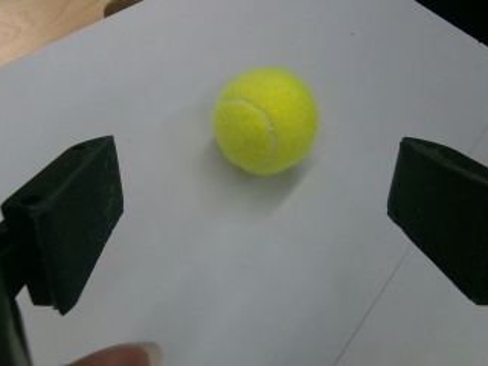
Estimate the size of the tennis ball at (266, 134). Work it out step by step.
True span ≈ 6.3 cm
Endpoints: (266, 69), (266, 174)
Span in pixels = 174 − 69 = 105 px
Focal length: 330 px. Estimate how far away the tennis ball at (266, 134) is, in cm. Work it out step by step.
Depth = focal length × true span ÷ span in pixels = 330 × 6.3 ÷ 105 = 19.8 cm
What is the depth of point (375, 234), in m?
0.226
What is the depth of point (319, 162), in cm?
24.6
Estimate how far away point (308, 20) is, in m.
0.323
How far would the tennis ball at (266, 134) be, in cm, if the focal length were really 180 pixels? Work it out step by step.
Depth = focal length × true span ÷ span in pixels = 180 × 6.3 ÷ 105 = 10.8 cm
